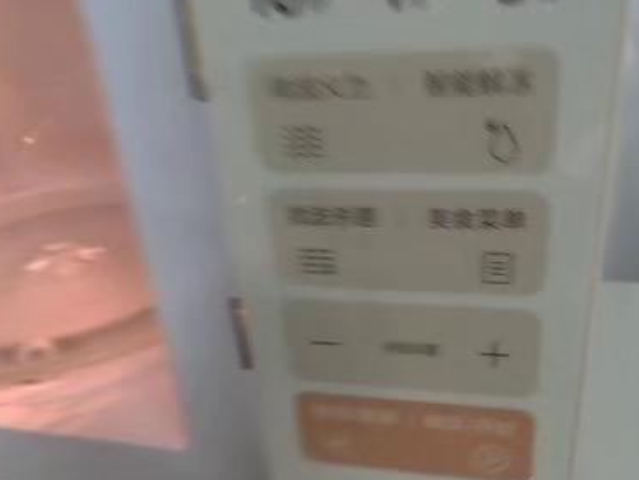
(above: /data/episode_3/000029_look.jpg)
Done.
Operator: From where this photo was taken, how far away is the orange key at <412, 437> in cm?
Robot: Roughly 16.8 cm.
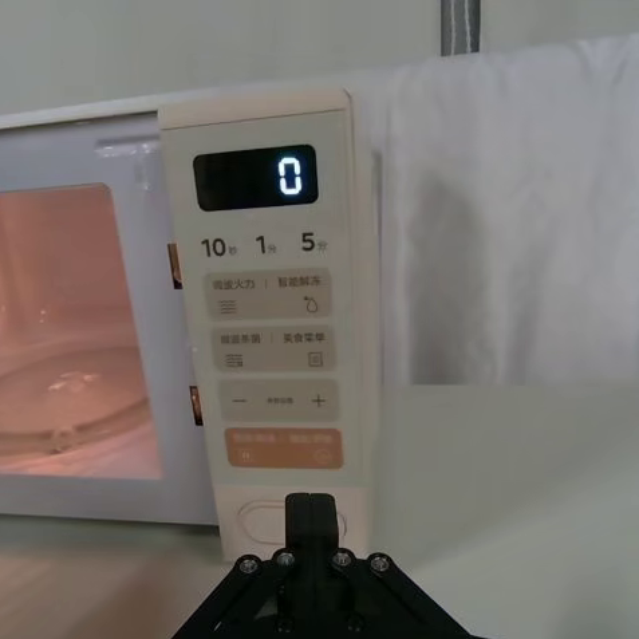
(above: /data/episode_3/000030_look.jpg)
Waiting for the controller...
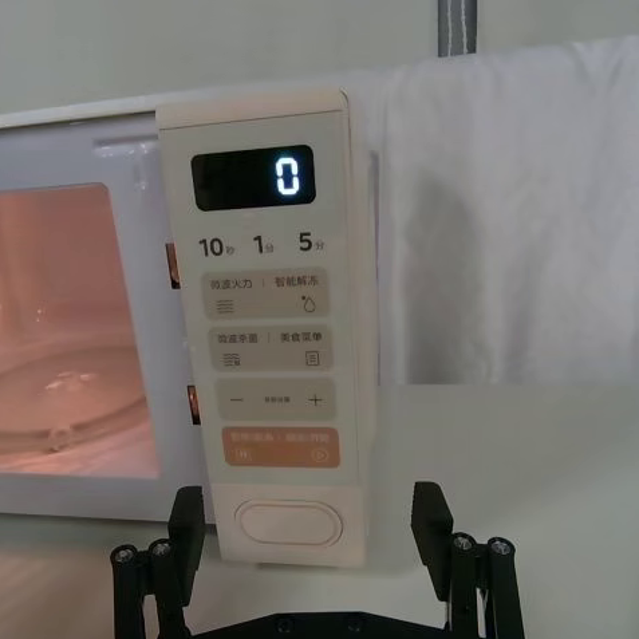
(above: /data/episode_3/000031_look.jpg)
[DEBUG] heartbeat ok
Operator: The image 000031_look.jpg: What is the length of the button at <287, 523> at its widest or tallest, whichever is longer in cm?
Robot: That's around 5.5 cm.
